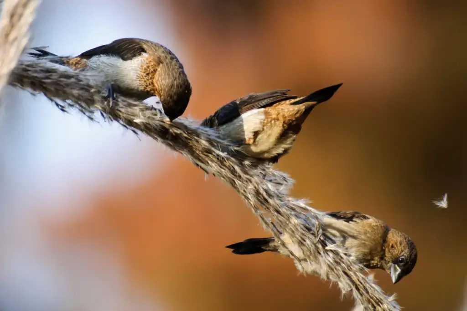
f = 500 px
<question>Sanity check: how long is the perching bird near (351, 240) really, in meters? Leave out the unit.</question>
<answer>0.102</answer>
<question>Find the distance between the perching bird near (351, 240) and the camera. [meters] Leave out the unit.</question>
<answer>0.259</answer>
